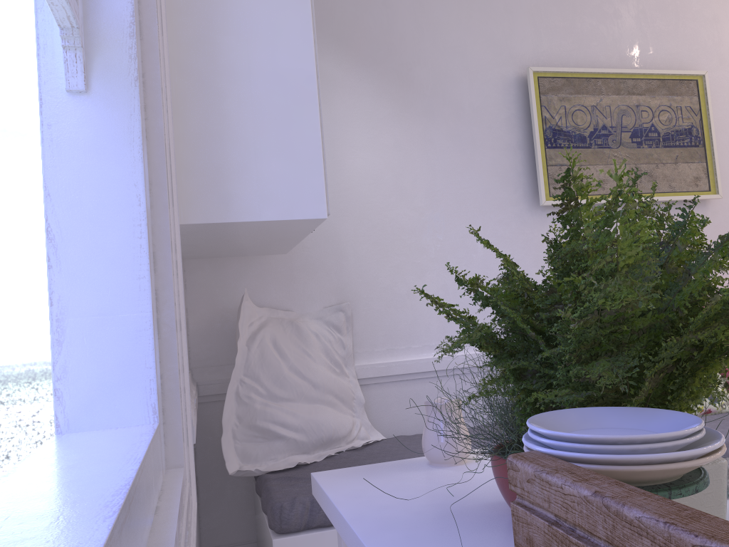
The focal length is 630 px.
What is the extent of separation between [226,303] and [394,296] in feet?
2.26

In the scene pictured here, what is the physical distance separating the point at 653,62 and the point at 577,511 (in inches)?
125

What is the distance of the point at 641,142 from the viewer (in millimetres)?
2951

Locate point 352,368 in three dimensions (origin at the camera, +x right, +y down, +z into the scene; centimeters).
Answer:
(-5, 38, 256)

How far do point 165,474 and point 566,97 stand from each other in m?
2.40

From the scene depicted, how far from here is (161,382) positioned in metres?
1.31

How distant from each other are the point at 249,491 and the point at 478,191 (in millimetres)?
1568

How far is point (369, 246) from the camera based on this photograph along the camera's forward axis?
8.67ft

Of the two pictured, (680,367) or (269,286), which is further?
(269,286)

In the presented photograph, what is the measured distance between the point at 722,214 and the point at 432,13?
1.72 metres

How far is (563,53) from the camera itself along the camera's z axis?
2.96 metres

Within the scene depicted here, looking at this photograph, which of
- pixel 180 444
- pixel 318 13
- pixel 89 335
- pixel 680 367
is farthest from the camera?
pixel 318 13

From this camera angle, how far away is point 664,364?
64 centimetres

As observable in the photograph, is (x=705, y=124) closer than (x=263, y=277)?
No

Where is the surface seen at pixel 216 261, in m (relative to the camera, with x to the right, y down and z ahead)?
(-0.58, -0.05, 2.49)

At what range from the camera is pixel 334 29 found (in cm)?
269

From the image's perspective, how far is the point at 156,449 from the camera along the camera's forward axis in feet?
3.62

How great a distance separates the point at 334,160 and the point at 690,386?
2.12m

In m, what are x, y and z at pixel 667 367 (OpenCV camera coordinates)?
(0.32, 0.10, 0.66)

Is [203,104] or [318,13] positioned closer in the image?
[203,104]

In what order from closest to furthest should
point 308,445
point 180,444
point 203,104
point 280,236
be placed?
point 180,444 < point 203,104 < point 280,236 < point 308,445

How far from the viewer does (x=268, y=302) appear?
2.52 m

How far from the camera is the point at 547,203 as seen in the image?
2796mm
